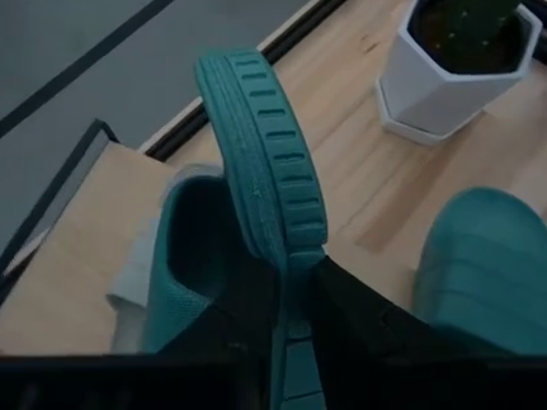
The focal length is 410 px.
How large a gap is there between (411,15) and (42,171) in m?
1.409

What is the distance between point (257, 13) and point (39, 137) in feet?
3.299

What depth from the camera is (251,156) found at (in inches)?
3.89

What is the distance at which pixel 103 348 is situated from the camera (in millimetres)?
317

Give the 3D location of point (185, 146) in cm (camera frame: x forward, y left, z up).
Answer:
(53.8, 11.6, 7.7)

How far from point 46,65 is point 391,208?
1625 mm

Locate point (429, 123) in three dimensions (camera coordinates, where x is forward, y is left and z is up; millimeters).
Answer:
(504, -186, 97)

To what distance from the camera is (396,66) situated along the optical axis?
0.470 meters

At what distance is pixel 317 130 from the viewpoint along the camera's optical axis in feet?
1.794

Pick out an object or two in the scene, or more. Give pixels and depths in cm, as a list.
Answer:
- teal-green rubber slide sandal [267,165]: 9.9 cm

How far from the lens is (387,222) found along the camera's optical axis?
501 millimetres

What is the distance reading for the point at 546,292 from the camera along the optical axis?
0.276m

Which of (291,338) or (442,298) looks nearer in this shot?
(291,338)

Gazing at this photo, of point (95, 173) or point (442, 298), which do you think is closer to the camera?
point (442, 298)

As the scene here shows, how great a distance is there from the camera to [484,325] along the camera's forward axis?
258 millimetres

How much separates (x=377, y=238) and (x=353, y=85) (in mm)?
219

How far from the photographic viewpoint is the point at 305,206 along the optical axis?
0.096m

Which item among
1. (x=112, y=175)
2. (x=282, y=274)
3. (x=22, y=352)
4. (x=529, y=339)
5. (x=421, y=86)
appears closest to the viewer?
(x=282, y=274)
